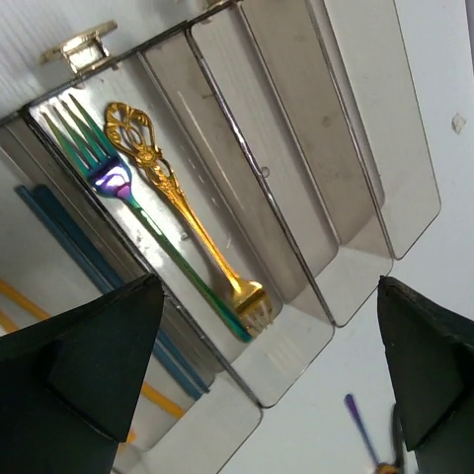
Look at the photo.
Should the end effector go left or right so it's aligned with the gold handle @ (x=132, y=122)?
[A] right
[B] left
B
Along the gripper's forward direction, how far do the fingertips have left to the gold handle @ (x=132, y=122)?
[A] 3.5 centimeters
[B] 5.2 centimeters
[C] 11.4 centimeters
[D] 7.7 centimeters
C
